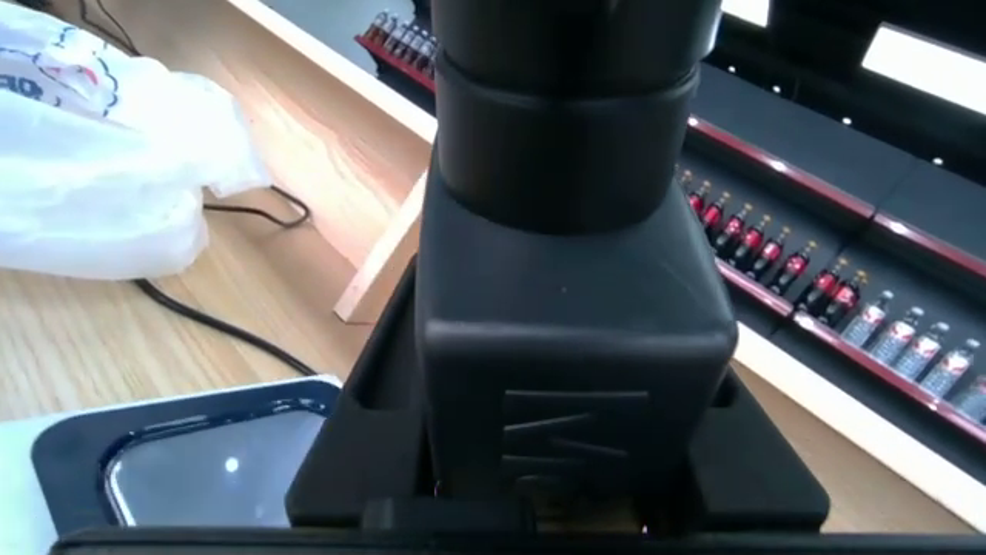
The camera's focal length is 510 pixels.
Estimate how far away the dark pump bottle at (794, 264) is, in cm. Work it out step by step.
True span ≈ 20.9 cm
Edges: (775, 293), (812, 240)
Span in the image = √((812 − 775)² + (293 − 240)²) = 65 px
Distance from the camera = focal length × true span ÷ span in the image = 510 × 20.9 ÷ 65 = 164.0 cm
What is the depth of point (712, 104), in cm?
184.7
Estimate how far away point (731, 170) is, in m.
1.729
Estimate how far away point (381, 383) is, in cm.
8.3
